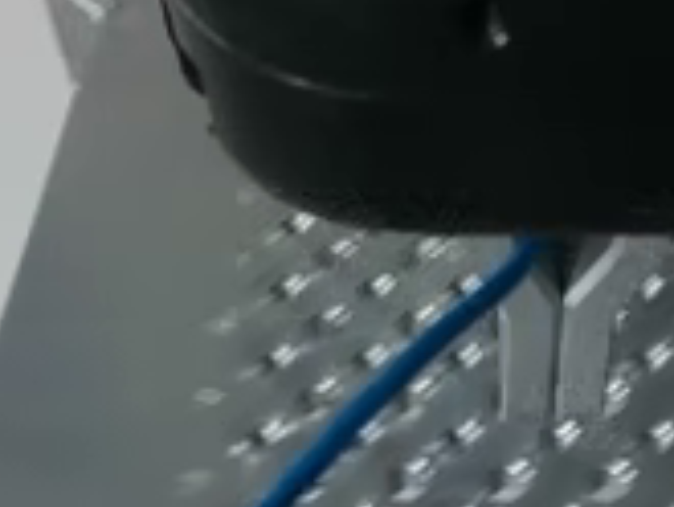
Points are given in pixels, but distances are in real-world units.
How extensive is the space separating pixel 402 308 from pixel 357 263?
0.056 ft

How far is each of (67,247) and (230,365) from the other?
0.055m

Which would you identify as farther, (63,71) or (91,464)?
(63,71)

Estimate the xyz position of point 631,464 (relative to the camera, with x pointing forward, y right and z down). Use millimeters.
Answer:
(241, 58, 42)

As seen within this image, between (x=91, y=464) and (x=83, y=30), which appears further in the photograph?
(x=83, y=30)

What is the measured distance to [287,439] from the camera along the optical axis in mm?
253

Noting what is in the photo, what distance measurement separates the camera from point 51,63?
0.377 metres

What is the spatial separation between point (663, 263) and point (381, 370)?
7.0cm

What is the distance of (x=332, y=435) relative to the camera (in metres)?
0.251

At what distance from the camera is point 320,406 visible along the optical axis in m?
0.258

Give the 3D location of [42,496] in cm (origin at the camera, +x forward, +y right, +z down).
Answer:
(25.0, -5.8, 4.8)

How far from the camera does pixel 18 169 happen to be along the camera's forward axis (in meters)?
0.341

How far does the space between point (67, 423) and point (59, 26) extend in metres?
0.172

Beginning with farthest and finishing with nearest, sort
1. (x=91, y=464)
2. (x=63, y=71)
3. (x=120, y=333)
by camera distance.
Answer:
(x=63, y=71)
(x=120, y=333)
(x=91, y=464)

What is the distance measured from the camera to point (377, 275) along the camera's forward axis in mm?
280

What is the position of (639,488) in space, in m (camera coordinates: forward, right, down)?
(0.237, 0.059, 0.046)

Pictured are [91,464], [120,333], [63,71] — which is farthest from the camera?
[63,71]

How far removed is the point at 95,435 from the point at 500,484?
84 mm

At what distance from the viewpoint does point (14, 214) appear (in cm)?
33.0

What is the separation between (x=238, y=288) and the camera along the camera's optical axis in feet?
0.927

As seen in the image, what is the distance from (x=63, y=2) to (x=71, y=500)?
198 millimetres

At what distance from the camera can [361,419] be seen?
0.253 metres
